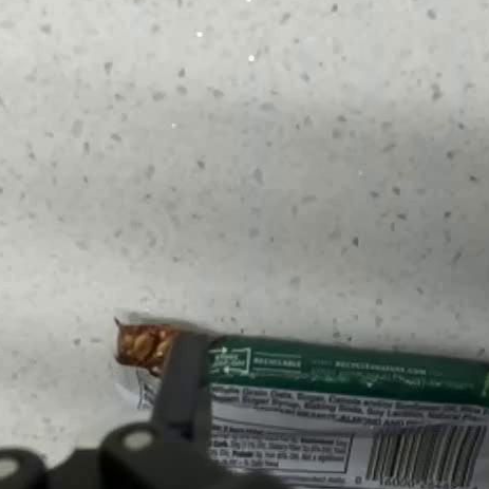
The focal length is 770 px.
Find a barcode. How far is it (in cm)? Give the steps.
Position in the image: (421, 454)
Opposite edges: (370, 456), (476, 456)
Apparent span = 476 - 370 = 106 px
Physical span: about 3.2 cm
Depth = focal length * physical span / apparent span = 770 * 3.2 / 106 = 23.2 cm
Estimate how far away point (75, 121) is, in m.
0.207
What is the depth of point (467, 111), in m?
0.206
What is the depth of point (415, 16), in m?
0.195
